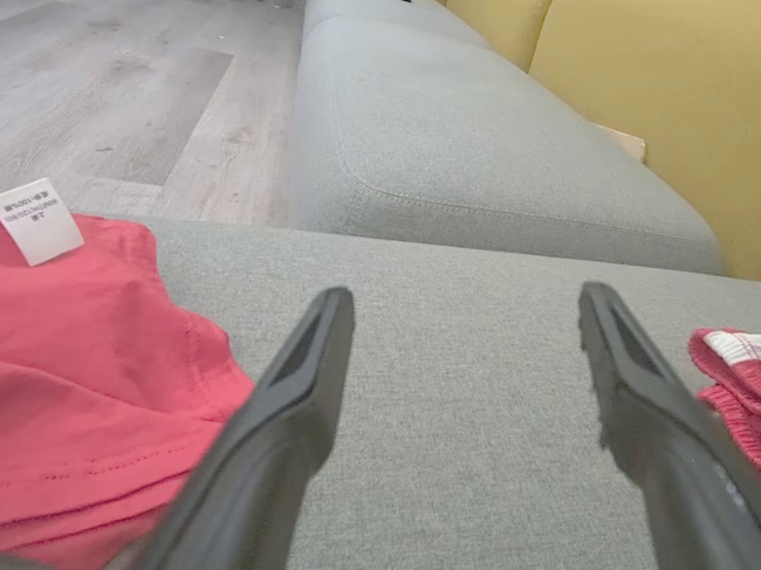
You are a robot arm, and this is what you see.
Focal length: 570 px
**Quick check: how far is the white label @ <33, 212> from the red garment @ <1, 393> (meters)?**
0.092 meters

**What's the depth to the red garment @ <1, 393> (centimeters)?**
18.7 centimeters

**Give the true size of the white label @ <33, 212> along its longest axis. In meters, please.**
0.034 meters

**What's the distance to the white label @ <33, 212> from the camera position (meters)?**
0.244 meters

